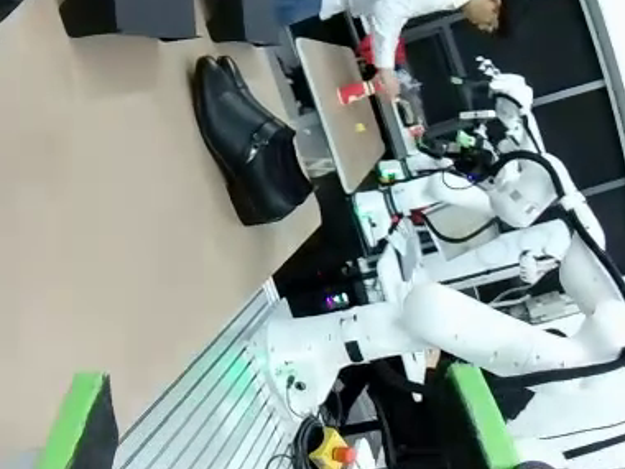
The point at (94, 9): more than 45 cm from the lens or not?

yep

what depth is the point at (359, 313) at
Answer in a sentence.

The estimated depth of the point at (359, 313) from the camera is 113.1 cm.

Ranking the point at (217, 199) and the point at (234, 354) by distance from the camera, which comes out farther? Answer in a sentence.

Of the point at (217, 199) and the point at (234, 354), the one with the larger depth is the point at (234, 354).

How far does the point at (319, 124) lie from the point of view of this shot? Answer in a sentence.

From the viewpoint of this photo, the point at (319, 124) is 217.6 cm away.

